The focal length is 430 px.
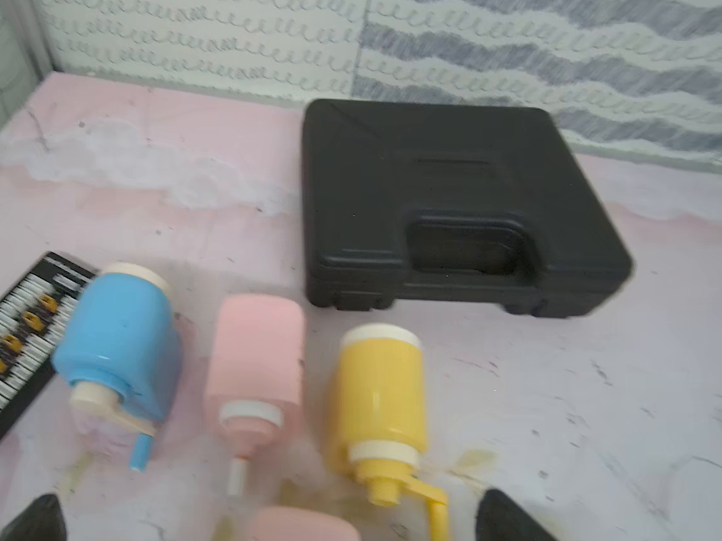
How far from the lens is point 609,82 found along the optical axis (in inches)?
20.26

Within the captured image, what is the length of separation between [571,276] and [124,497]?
0.330 metres

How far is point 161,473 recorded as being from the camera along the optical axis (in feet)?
0.832

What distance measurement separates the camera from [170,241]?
1.171 ft

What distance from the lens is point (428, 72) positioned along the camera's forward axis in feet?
1.658

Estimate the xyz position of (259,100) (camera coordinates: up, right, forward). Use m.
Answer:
(0.197, -0.128, 0.518)

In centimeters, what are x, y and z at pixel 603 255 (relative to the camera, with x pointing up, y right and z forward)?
(0.9, 16.4, 34.4)

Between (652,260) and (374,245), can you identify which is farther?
(652,260)

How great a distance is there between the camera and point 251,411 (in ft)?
0.713

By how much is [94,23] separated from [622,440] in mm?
635

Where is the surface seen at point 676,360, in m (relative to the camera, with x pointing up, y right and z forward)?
(-0.065, 0.233, 0.385)

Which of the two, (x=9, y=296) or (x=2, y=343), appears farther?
(x=9, y=296)

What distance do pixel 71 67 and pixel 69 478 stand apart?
0.494 metres

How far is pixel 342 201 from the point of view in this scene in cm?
32.9

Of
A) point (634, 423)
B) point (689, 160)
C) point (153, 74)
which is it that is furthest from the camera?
point (689, 160)

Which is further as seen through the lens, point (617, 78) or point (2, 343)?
point (617, 78)

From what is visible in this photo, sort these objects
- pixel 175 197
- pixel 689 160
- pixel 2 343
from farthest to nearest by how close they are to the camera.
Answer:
pixel 689 160 > pixel 175 197 > pixel 2 343

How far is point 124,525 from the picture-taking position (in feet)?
0.764

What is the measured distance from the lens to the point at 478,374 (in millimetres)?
343

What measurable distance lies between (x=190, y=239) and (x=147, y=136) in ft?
0.497

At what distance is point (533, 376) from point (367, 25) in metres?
0.359

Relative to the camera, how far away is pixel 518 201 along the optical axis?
362 mm

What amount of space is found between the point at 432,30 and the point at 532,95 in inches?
5.29
